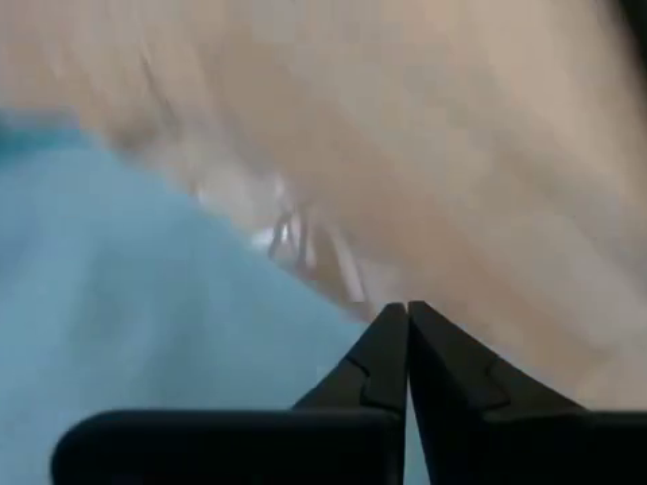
What's the camera's distance to the spot at (492, 28)?
Answer: Maybe 16.8 centimeters.
So how far away from us is the spot at (150, 116) in this picture?
Answer: The depth is 15.1 centimeters.
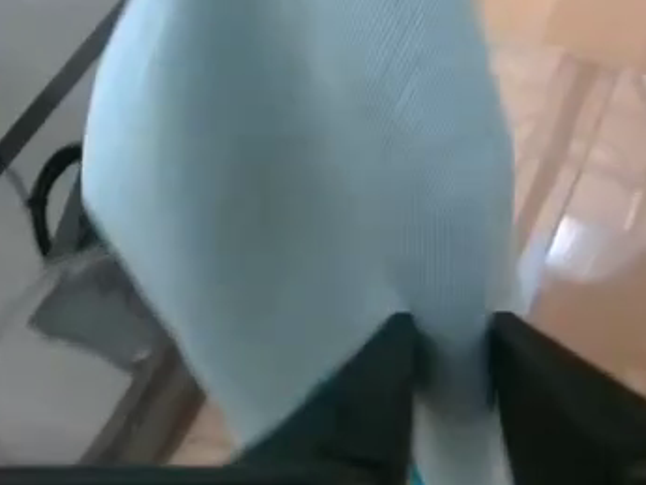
What's the camera's distance to the spot at (109, 266)?
Answer: Maybe 25.9 centimeters.
So how far away from us is the spot at (643, 180) in this picture?
Answer: The depth is 23.6 centimeters.
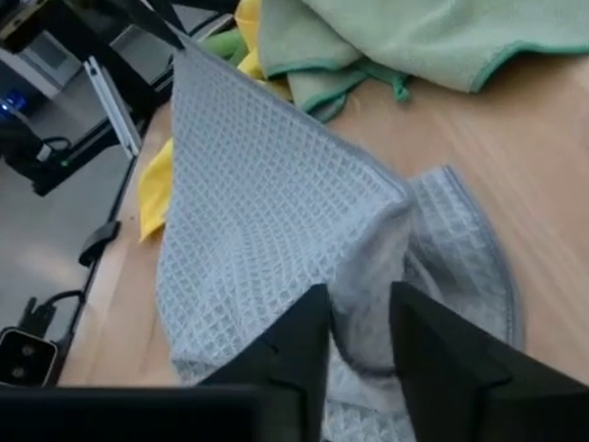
What's the camera's distance to the spot at (79, 324)?
Answer: Maybe 39.0 centimeters.
So how far away from us is the spot at (1, 289) in this picture?
Answer: The depth is 313.6 centimeters.
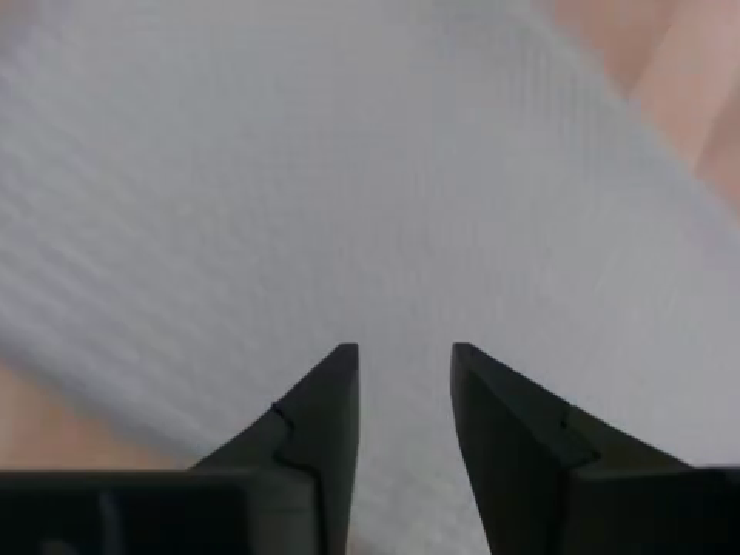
What's the camera's distance to the spot at (424, 511)?
Answer: Maybe 16.2 centimeters.
So how far away from us is the spot at (284, 245) in this picture?
Answer: The depth is 15.0 centimeters.
